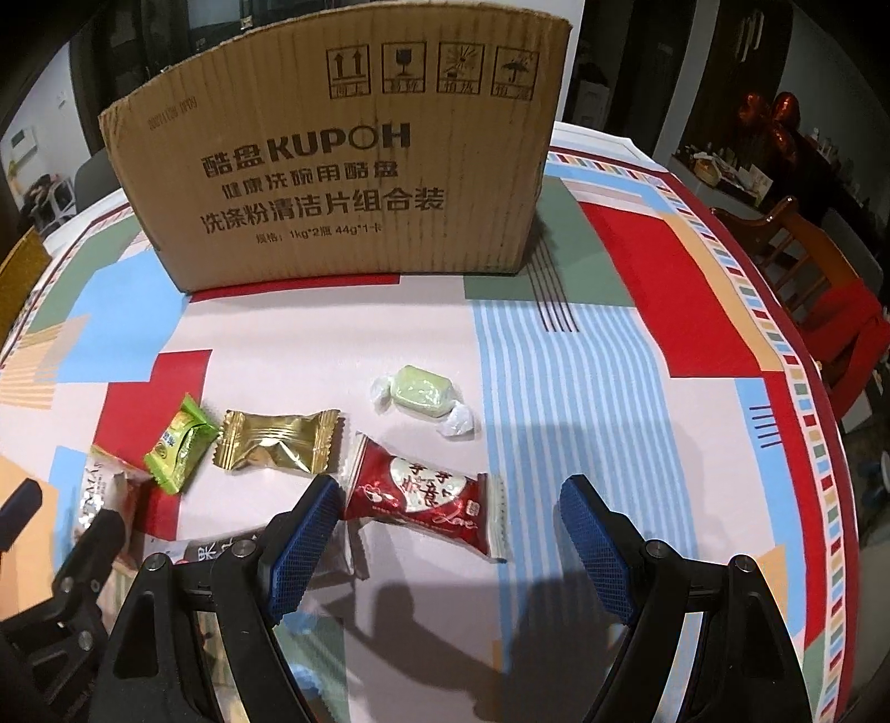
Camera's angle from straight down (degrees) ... 35°
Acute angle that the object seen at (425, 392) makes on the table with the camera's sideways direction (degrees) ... 22°
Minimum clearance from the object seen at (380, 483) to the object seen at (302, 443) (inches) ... 0.4 in
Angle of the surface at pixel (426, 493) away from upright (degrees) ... 88°
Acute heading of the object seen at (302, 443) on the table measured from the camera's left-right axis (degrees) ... 3°
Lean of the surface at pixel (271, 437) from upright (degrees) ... 83°
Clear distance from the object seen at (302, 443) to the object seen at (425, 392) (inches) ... 0.7 in
